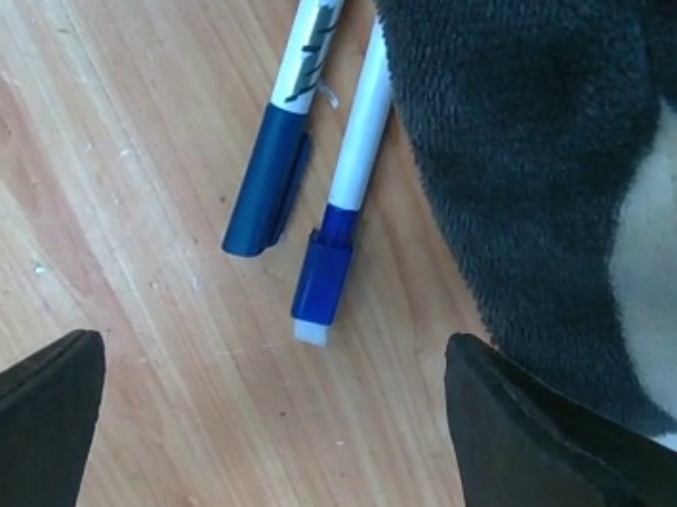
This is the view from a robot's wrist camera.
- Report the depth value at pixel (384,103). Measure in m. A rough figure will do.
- 0.19 metres.
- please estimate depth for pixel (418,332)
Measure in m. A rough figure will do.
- 0.22 metres.
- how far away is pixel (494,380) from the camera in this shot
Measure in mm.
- 117 millimetres.
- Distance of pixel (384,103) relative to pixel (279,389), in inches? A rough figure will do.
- 4 inches.
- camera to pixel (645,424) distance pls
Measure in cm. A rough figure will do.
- 13 centimetres.
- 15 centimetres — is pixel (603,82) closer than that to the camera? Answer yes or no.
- Yes.
